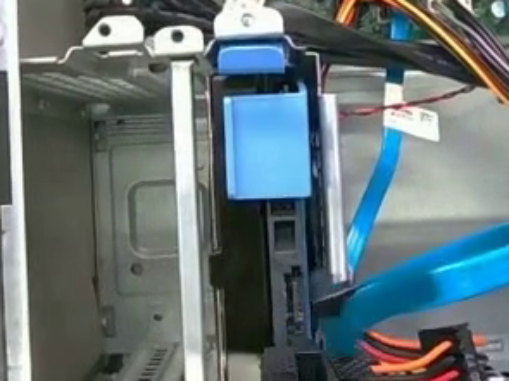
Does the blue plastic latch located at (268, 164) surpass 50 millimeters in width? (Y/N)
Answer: N.
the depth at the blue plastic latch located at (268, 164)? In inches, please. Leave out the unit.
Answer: 6.7
